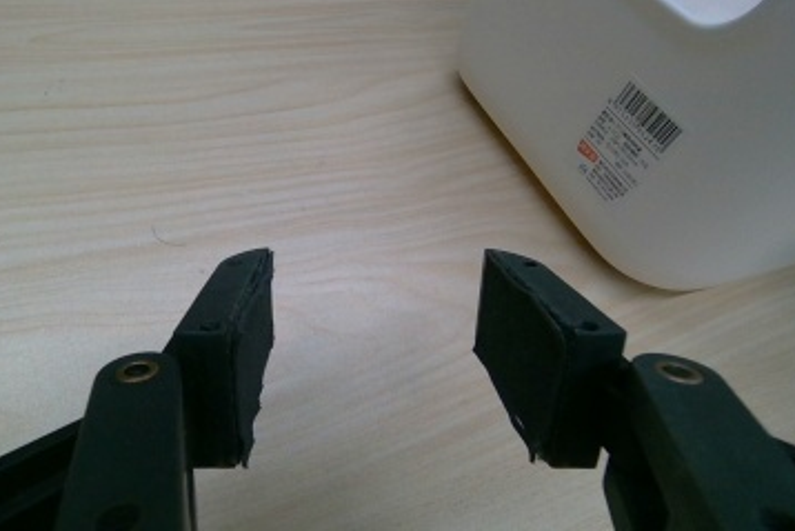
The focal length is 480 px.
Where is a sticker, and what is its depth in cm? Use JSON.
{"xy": [634, 134], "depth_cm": 15.5}
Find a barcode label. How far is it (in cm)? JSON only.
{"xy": [634, 101], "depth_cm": 15.2}
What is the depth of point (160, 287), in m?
0.158
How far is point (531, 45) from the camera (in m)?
0.188
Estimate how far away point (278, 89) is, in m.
0.227
